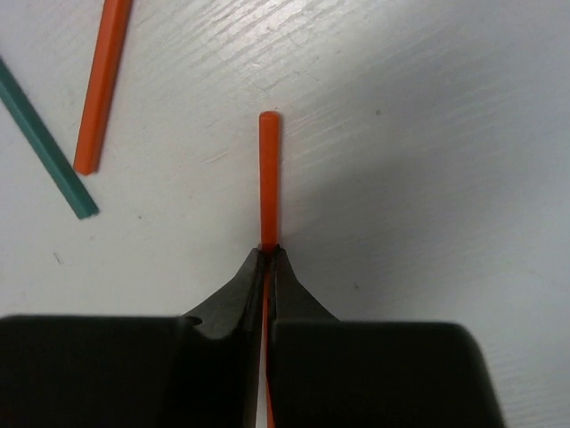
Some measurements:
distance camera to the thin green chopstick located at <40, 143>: 139 millimeters.
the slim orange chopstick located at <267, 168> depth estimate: 130 millimeters.
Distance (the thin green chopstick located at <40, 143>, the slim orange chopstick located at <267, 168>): 94 millimeters.
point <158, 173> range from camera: 141 millimeters.
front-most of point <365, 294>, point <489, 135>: Point <489, 135>.
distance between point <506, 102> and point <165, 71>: 115 millimeters.
